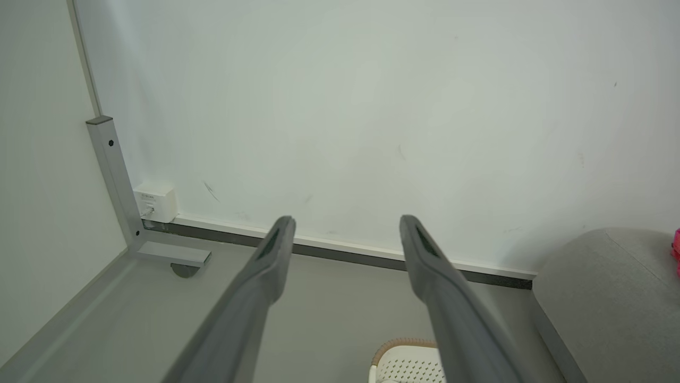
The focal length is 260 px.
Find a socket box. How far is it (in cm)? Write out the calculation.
Location: (155, 202)
Opposite edges: (155, 184), (155, 221)
Size in the image = 221 − 184 = 37 px
Physical size ≈ 10.0 cm
Distance = focal length × physical size ÷ size in the image = 260 × 10.0 ÷ 37 = 70.3 cm
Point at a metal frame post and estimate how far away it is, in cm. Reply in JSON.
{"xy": [108, 169], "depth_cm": 49.0}
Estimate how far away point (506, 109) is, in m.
0.545
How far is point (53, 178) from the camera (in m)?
0.400
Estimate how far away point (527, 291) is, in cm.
78.5
